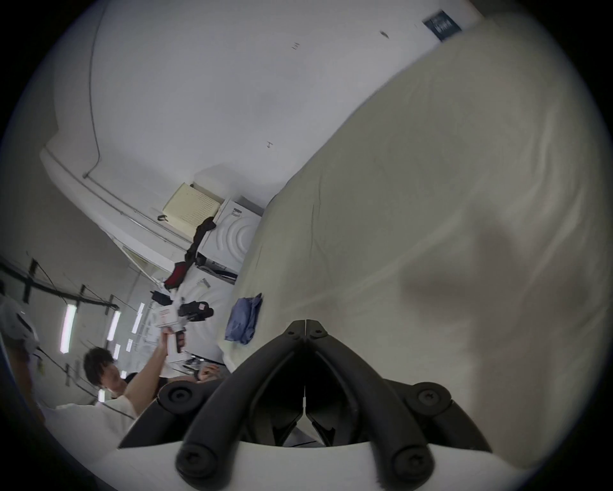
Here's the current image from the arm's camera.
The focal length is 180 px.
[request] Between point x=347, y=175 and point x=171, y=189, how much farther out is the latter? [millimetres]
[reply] 1181 millimetres
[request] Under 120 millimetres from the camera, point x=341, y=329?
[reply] no
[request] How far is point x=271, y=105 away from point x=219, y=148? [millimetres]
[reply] 559 millimetres
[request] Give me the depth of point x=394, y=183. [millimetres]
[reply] 283 millimetres
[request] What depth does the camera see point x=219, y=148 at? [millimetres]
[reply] 1150 millimetres
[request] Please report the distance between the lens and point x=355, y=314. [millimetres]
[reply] 237 millimetres
